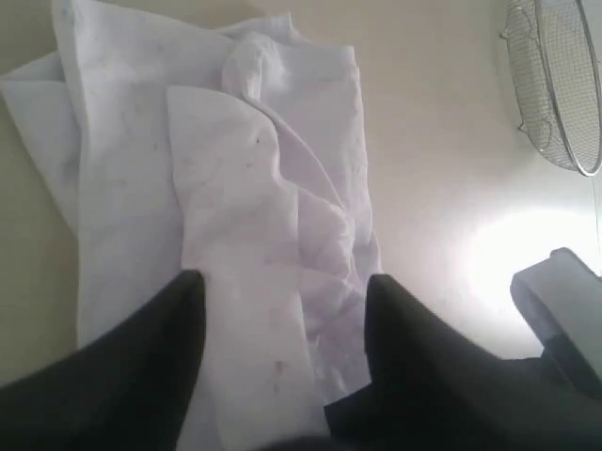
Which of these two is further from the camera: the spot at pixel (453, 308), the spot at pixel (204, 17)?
The spot at pixel (453, 308), by depth.
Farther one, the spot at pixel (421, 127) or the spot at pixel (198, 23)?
The spot at pixel (421, 127) is the farther one.
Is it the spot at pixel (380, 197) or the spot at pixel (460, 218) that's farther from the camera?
The spot at pixel (460, 218) is the more distant one.
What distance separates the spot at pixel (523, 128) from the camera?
The spot at pixel (523, 128) sits about 64.7 cm away.
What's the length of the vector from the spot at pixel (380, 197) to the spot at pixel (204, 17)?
Around 21.2 cm, point to point.
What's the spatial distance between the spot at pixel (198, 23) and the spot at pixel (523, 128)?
I'd say 50.7 cm.
